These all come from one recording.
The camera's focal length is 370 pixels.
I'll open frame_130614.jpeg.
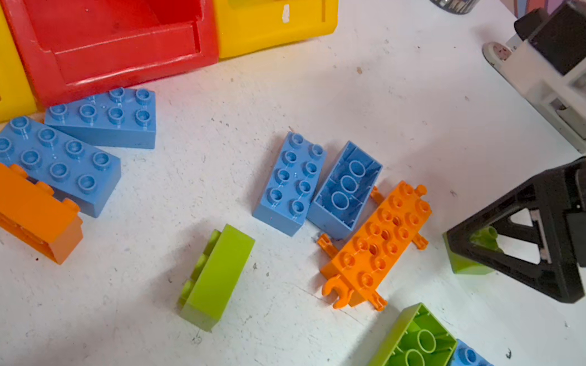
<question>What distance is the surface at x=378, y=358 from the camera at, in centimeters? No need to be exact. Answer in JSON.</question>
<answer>{"answer_cm": 23}</answer>
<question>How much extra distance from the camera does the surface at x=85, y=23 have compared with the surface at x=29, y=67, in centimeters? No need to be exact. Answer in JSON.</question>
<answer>{"answer_cm": 8}</answer>
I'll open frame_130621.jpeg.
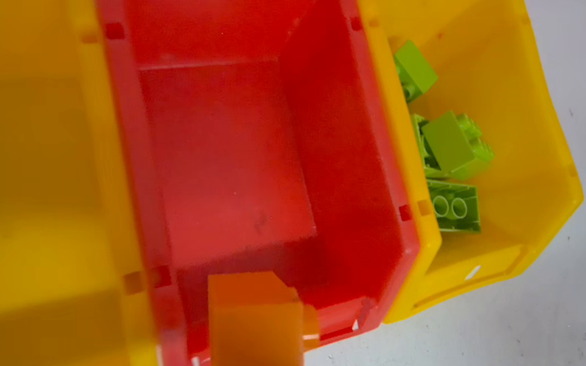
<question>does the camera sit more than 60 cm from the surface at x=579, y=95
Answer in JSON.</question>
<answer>{"answer": false}</answer>
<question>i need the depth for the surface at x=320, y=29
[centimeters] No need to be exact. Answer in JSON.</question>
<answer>{"answer_cm": 21}</answer>
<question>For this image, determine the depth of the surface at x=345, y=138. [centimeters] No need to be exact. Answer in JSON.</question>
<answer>{"answer_cm": 20}</answer>
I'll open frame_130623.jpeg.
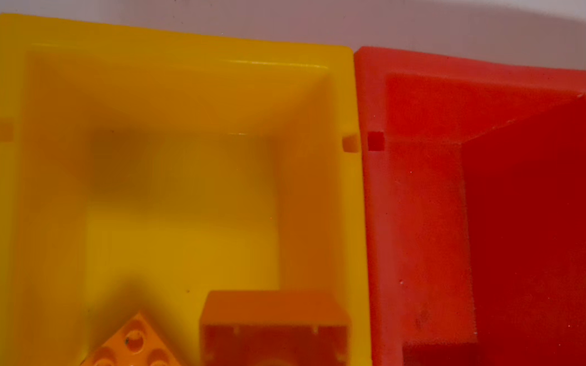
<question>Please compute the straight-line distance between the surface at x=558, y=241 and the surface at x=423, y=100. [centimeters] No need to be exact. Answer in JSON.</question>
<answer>{"answer_cm": 9}</answer>
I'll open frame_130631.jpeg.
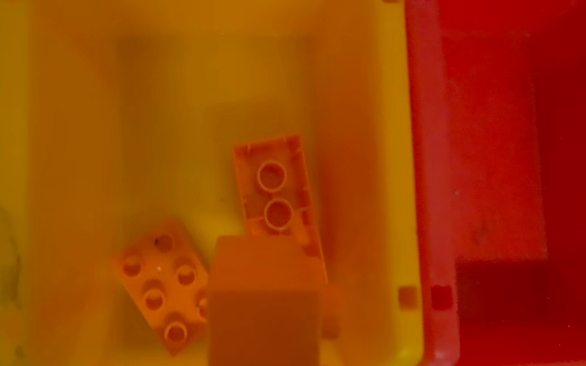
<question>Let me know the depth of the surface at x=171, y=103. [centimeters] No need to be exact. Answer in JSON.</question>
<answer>{"answer_cm": 18}</answer>
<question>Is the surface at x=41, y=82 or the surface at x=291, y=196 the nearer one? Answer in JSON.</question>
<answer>{"answer": "surface at x=41, y=82"}</answer>
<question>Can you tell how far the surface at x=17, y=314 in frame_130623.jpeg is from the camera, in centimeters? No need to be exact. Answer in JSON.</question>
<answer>{"answer_cm": 10}</answer>
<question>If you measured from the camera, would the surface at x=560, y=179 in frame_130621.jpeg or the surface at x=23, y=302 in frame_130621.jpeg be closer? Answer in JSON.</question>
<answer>{"answer": "surface at x=23, y=302 in frame_130621.jpeg"}</answer>
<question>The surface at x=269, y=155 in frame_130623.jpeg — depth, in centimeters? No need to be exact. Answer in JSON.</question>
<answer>{"answer_cm": 21}</answer>
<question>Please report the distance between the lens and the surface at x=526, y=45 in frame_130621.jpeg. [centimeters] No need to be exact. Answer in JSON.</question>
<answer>{"answer_cm": 25}</answer>
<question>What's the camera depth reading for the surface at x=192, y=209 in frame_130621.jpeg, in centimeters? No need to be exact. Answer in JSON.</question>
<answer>{"answer_cm": 21}</answer>
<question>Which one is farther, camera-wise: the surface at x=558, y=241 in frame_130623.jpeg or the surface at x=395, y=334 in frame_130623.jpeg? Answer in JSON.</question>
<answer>{"answer": "surface at x=558, y=241 in frame_130623.jpeg"}</answer>
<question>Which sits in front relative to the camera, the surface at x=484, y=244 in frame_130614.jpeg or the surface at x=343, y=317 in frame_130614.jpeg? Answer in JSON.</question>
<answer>{"answer": "surface at x=343, y=317 in frame_130614.jpeg"}</answer>
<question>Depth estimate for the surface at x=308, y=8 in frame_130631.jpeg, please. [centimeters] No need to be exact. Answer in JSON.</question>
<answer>{"answer_cm": 17}</answer>
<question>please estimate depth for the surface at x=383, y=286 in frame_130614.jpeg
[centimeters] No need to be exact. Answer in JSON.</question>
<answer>{"answer_cm": 27}</answer>
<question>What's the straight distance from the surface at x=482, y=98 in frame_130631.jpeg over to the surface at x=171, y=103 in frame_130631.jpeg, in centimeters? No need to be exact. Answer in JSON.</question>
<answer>{"answer_cm": 16}</answer>
